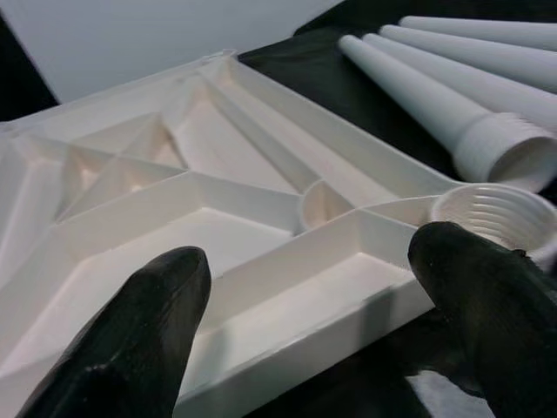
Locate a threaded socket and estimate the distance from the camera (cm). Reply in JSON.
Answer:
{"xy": [496, 214], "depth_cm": 15.7}

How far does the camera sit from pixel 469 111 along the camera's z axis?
8.85 inches

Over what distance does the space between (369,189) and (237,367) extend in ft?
0.488

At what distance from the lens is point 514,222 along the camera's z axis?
150 millimetres

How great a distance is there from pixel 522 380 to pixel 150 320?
2.70 inches

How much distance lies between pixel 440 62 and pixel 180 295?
0.320 m

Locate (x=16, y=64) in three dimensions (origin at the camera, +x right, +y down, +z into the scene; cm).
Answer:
(-44.0, -23.7, 57.2)

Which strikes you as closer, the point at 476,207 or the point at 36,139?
the point at 476,207

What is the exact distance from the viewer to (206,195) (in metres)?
0.238

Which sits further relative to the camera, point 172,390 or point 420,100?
point 420,100

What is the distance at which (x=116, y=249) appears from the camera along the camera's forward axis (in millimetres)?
234

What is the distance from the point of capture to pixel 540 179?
0.639ft

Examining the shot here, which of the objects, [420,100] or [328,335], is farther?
[420,100]

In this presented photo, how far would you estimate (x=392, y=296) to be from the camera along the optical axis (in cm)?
13.3

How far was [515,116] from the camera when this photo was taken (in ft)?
0.673

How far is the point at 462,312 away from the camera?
80 mm

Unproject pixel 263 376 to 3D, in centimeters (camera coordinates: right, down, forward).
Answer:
(-0.7, 6.0, 12.6)
